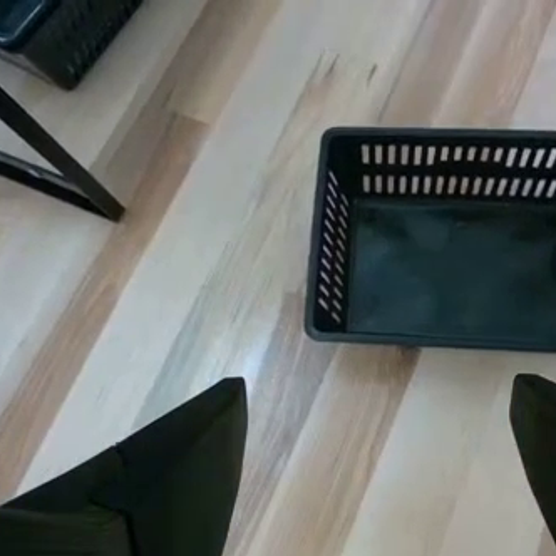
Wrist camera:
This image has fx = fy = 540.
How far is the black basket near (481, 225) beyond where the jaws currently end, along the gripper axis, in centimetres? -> I'd say 21.9 cm.
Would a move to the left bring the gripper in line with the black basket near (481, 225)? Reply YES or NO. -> NO
